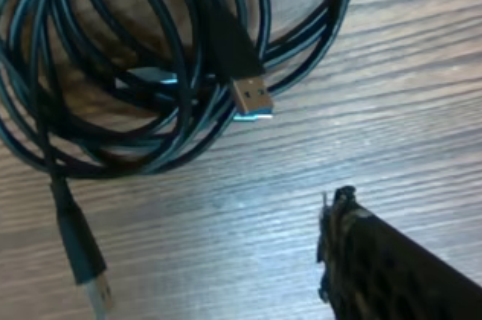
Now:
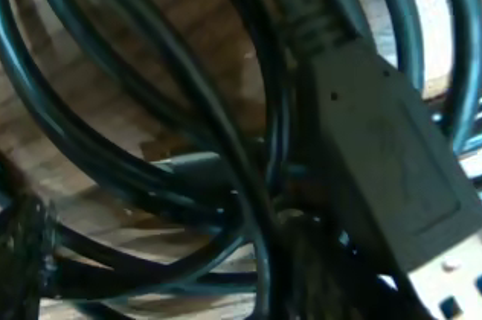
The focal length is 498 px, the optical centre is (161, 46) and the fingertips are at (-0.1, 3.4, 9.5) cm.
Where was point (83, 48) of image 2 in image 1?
[96, 14]
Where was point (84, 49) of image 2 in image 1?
[97, 14]
